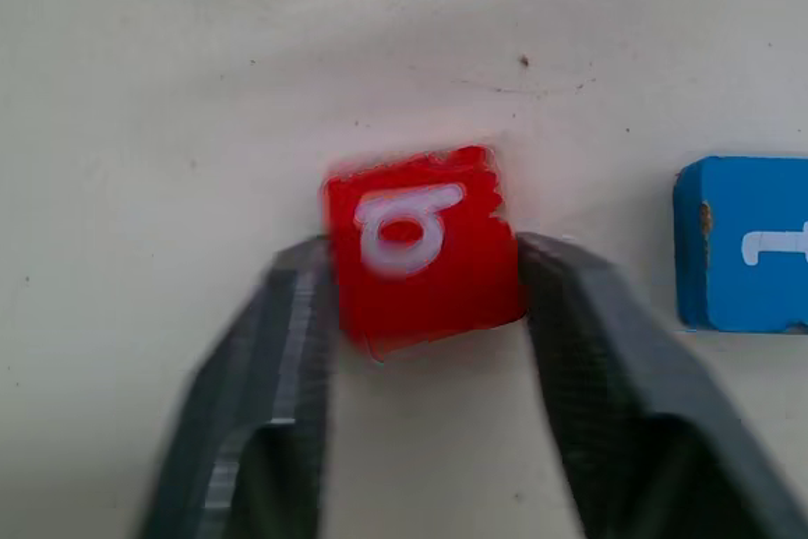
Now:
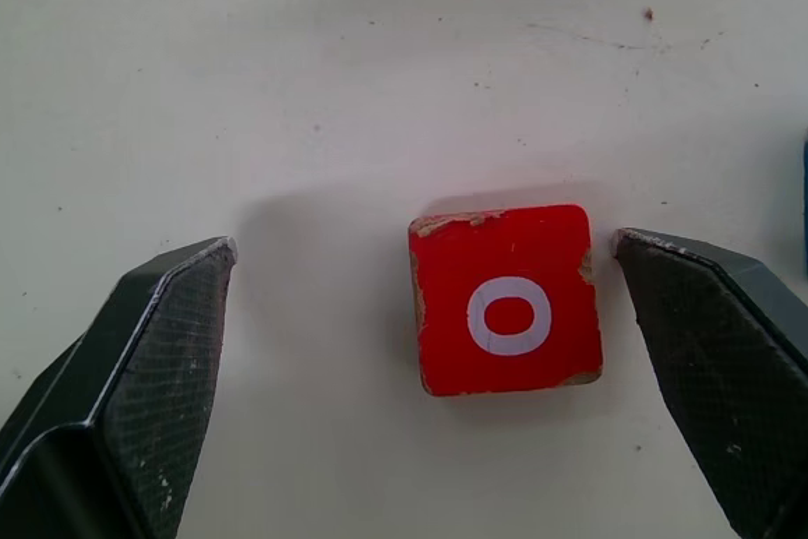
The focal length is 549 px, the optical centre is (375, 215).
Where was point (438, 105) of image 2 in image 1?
[320, 145]
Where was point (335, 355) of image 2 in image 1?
hidden
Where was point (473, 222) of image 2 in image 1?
moved
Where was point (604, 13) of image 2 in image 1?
[483, 58]
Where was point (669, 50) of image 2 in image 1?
[544, 95]
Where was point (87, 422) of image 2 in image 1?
on the gripper
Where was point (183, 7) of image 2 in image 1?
[62, 42]
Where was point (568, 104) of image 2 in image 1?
[448, 145]
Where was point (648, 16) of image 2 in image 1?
[524, 62]
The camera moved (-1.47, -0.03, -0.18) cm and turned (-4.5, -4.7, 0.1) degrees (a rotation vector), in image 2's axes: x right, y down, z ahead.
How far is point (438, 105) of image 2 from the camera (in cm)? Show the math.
Match in image 1: (320, 145)
Lens distortion: small
Corrected for the turn = (320, 145) rotated by (4.5, 4.7, -0.1) degrees = (365, 101)
Shift in x = 365 − 438 = -73 px
Pixels from centre = 365 − 375 = -10 px
Depth = (focal length × move right − pixels from centre × move ahead) / shift = (549 × (-1.47) − (-10) × (-0.18)) / (-73) = (-807.03 − 1.8) / (-73) = -808.83 / (-73) = 11.1 cm
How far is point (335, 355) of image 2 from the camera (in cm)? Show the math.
Match in image 1: hidden, so can't triangulate
Estimated depth ≈ 10.7 cm
